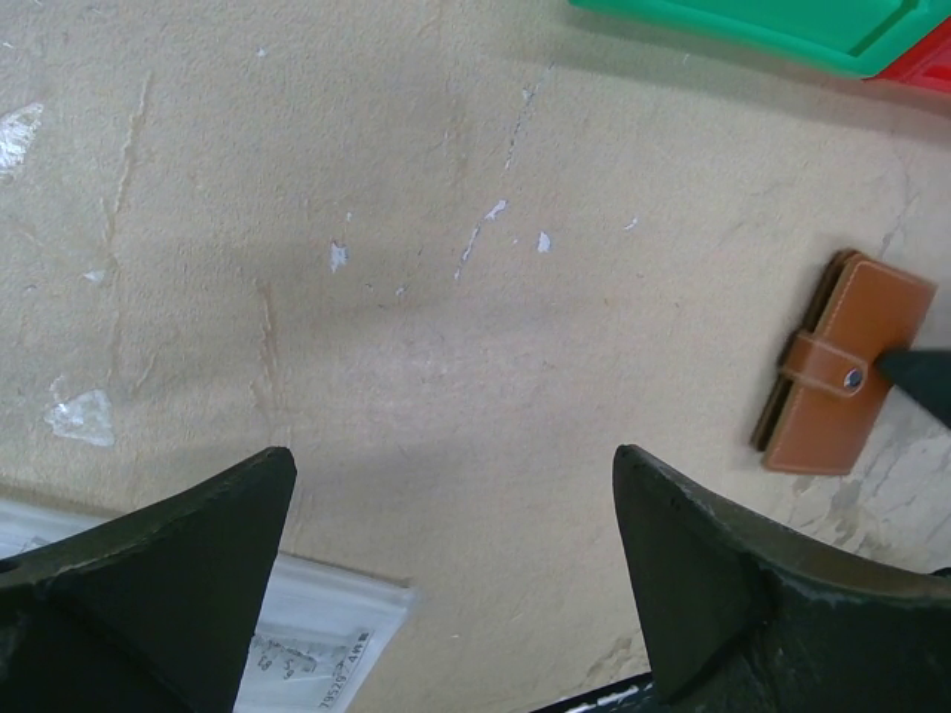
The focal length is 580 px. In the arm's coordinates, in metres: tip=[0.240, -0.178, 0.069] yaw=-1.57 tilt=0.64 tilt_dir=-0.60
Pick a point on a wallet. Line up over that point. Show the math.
Wallet: at (867, 311)
Going straight down, the gripper lands at: (392, 386)
Gap right in the image ≈ 0.210 m
Gap up in the image ≈ 0.014 m
Image right, in the arm's axes = (cos(yaw), sin(yaw)) = (cos(-1.57), sin(-1.57)) = (0.001, -1.000)
Image up, in the arm's axes = (-sin(yaw), cos(yaw)) = (1.000, 0.001)
Move = gap right × image right + gap up × image up = 0.210 × (0.001, -1.000) + 0.014 × (1.000, 0.001) = (0.014, -0.210) m
Goal = tip + move = (0.240, -0.178) + (0.014, -0.210) = (0.254, -0.388) m
Distance to move = √(0.014² + (-0.210)²) = 0.210 m
Already lined up (within 0.02 m)? 0.210 ≥ 0.02, so no
